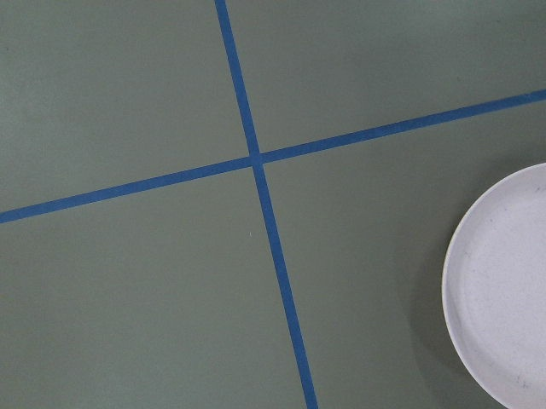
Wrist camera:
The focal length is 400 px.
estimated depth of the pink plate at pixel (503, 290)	36.1 cm.
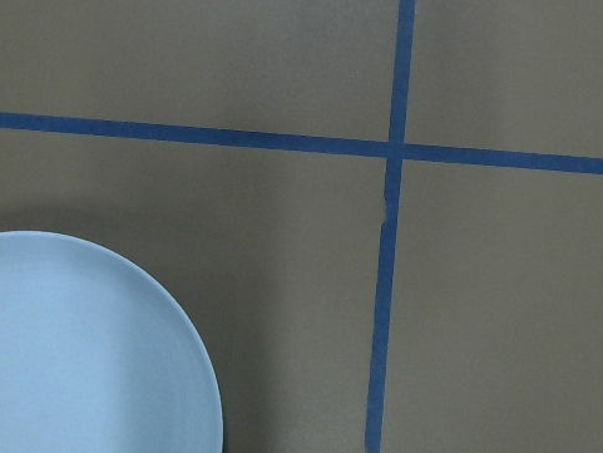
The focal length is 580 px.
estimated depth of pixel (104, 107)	36.8 cm.
